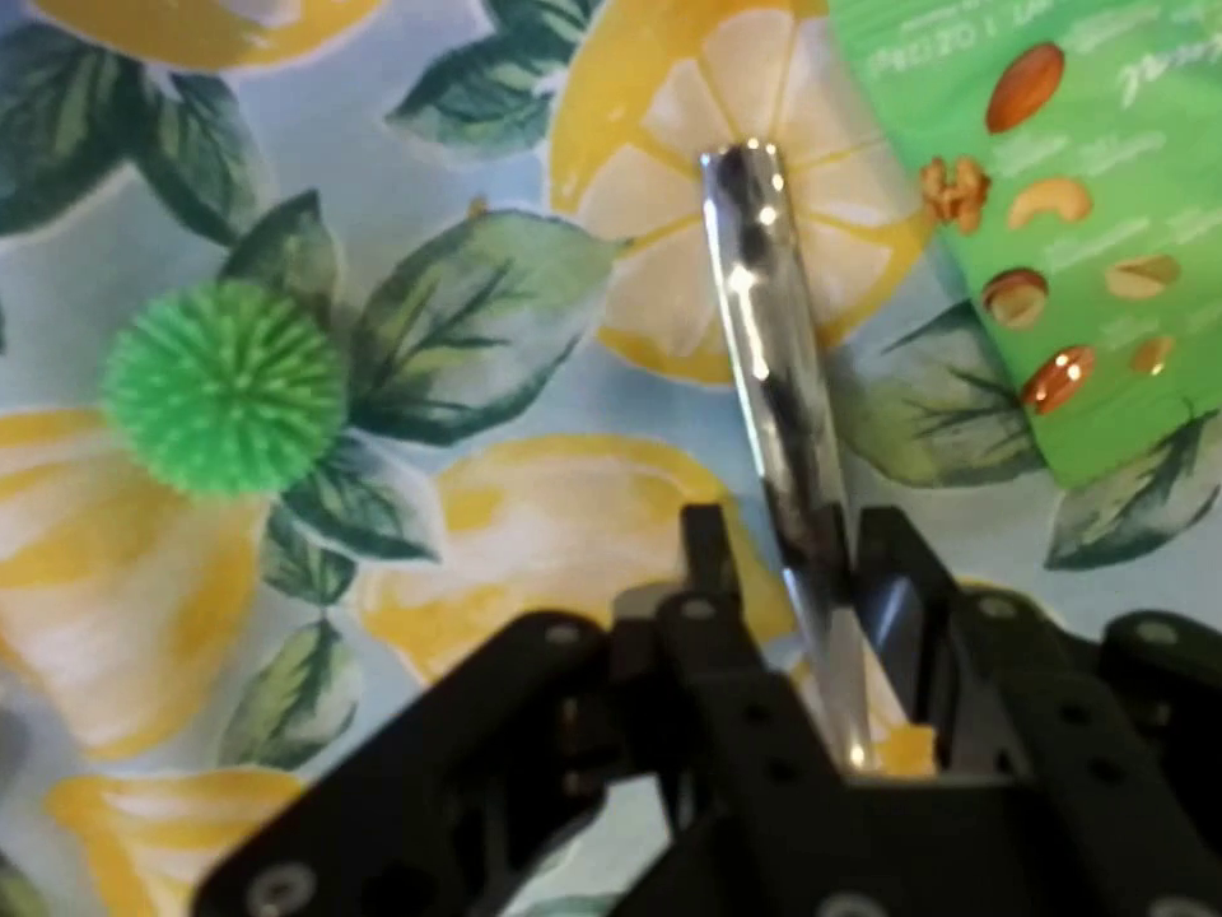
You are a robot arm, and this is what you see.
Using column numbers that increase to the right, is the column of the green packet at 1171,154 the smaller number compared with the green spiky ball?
no
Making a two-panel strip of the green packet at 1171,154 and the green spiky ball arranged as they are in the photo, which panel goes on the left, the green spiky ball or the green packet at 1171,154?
the green spiky ball
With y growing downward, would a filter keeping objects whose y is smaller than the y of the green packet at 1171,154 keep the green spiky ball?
no
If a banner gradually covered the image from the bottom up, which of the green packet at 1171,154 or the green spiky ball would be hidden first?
the green spiky ball
